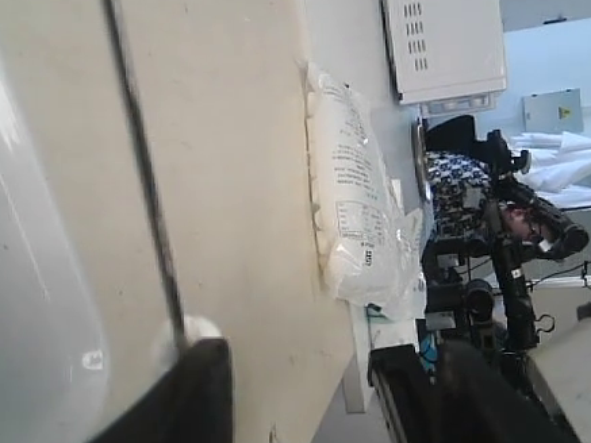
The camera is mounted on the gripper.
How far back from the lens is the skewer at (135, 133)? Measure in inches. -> 15.1 in
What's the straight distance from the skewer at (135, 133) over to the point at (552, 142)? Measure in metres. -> 3.602 m
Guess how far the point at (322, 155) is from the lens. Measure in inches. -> 28.6 in
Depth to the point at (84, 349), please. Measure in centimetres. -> 30.1 cm
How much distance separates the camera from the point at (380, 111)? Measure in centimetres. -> 128.6 cm
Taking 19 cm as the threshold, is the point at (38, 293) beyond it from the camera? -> yes
